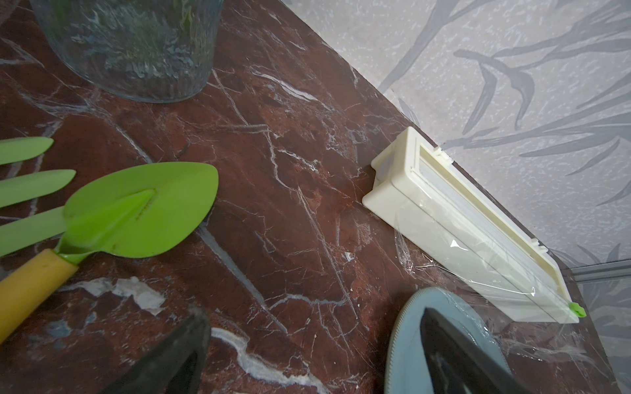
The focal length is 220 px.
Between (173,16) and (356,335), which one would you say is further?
(356,335)

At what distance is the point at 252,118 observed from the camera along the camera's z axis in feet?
0.847

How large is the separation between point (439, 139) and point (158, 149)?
1.850 feet

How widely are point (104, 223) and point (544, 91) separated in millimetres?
657

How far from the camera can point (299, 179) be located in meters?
0.256

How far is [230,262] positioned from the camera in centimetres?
18.2

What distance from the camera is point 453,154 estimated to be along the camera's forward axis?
1.804ft

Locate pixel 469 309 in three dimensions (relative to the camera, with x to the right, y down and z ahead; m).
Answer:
(0.200, 0.137, 0.284)

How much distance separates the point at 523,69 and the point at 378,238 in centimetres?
41.9

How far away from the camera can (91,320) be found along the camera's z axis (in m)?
0.130

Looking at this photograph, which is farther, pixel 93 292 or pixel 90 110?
pixel 90 110

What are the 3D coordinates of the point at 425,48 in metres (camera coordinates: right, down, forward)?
(0.212, -0.266, 0.423)

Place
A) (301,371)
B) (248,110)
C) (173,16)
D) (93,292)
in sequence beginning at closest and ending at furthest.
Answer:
(93,292)
(173,16)
(301,371)
(248,110)

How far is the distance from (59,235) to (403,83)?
1.795 ft

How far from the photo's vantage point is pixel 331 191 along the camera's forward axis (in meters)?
0.274

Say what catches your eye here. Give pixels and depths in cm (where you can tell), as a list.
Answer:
- grey-blue plate [407, 344]: 21.9 cm
- cream box [409, 190]: 24.4 cm
- red marble counter [273, 204]: 22.5 cm
- green trowel [143, 211]: 14.2 cm
- glass vase [136, 51]
- green fork [31, 185]

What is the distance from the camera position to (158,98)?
7.81 inches

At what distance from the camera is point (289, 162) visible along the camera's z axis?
259mm
